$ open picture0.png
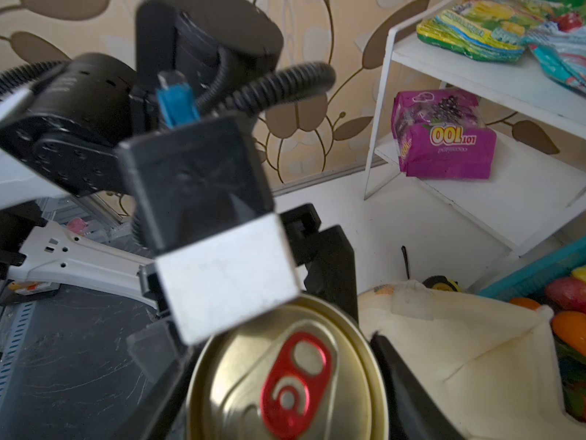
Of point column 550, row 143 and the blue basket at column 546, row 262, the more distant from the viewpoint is point column 550, row 143.
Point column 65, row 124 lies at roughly 5in from the camera.
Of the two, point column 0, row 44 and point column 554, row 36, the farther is point column 0, row 44.
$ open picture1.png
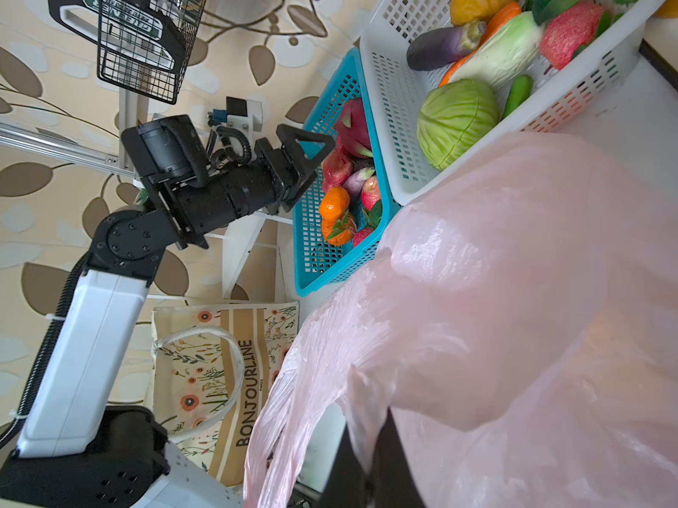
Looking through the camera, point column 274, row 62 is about 23in away.
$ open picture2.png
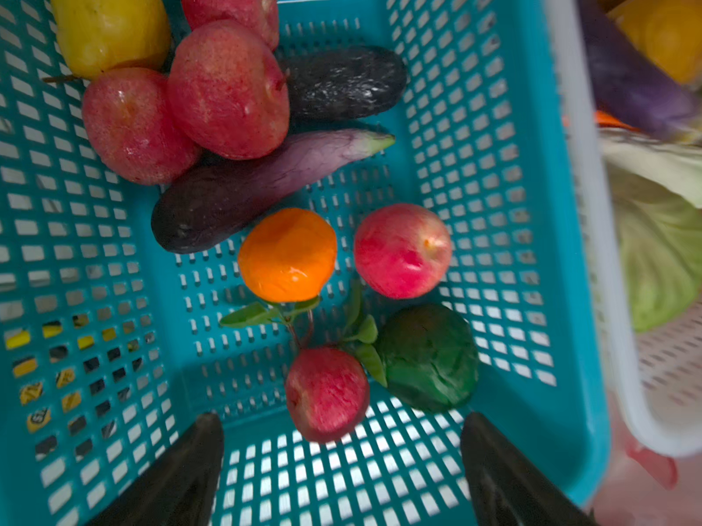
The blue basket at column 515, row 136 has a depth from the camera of 6in.
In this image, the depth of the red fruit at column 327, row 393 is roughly 7in.
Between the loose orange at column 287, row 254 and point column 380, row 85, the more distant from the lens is point column 380, row 85.
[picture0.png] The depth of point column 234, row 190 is 2in.
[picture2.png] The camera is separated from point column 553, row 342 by 6in.
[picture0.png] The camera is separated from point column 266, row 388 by 3in.
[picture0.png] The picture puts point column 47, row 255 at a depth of 13in.
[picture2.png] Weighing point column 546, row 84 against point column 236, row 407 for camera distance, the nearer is point column 546, row 84.
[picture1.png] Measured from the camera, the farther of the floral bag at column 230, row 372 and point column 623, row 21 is the floral bag at column 230, row 372.
